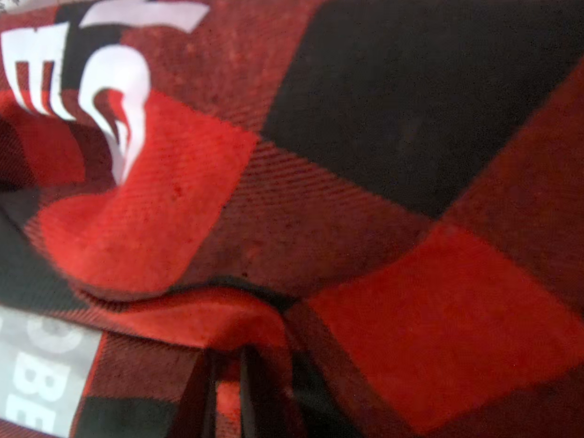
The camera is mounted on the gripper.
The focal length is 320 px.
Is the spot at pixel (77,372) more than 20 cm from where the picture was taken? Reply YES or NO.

NO.

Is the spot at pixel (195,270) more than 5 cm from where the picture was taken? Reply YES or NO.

YES.

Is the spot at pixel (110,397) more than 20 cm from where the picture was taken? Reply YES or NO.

NO.

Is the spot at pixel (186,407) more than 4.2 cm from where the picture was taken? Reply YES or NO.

YES.

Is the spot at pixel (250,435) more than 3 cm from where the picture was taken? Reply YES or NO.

YES.

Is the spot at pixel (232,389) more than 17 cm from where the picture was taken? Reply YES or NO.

NO.

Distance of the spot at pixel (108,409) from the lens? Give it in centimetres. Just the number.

9.8

